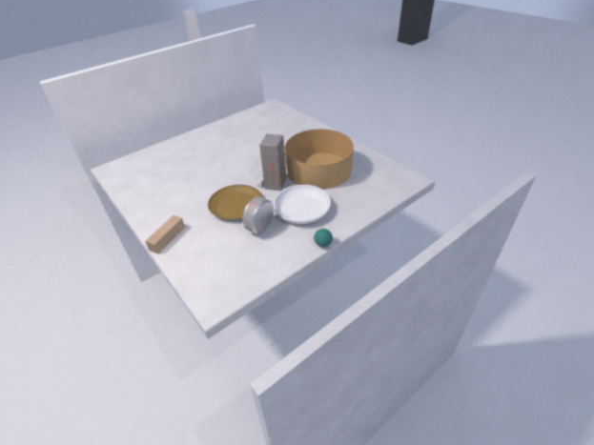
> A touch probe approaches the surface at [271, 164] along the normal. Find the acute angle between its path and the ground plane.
~0°
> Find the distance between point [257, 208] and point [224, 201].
~18.1 cm
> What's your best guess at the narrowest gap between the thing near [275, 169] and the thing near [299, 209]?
~2.7 cm
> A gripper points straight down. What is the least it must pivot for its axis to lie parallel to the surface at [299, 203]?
~90°
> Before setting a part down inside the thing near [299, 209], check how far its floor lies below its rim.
~2.2 cm
